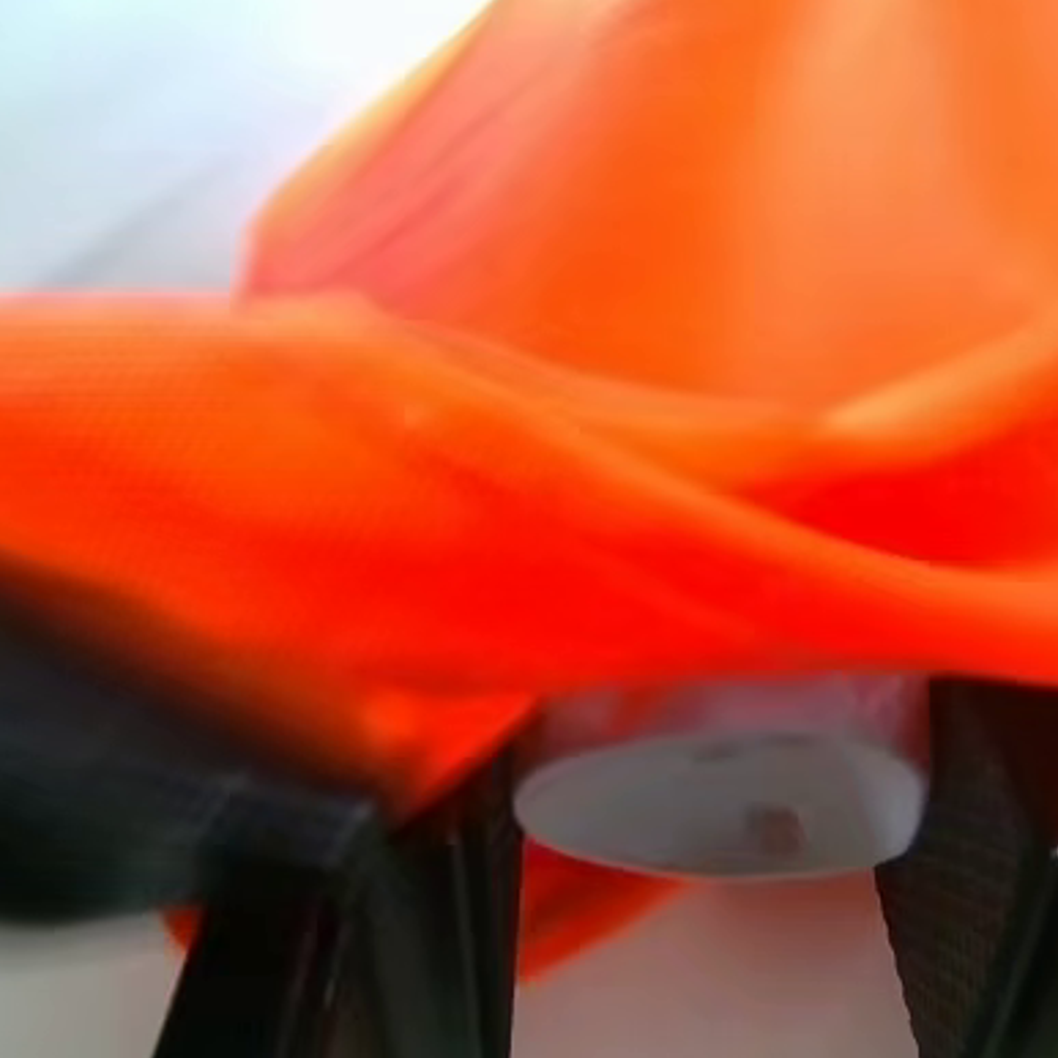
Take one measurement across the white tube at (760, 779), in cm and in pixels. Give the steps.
Physical size ≈ 2.6 cm
Opposite edges: (517, 790), (924, 773)
Size in pixels = √((924 − 517)² + (790 − 773)²) = 407 px
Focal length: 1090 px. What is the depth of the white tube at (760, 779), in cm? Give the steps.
Distance from the camera = focal length × physical size / size in pixels = 1090 × 2.6 / 407 = 7.0 cm
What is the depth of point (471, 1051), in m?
0.071
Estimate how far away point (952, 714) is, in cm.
6.5
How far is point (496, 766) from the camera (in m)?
0.066
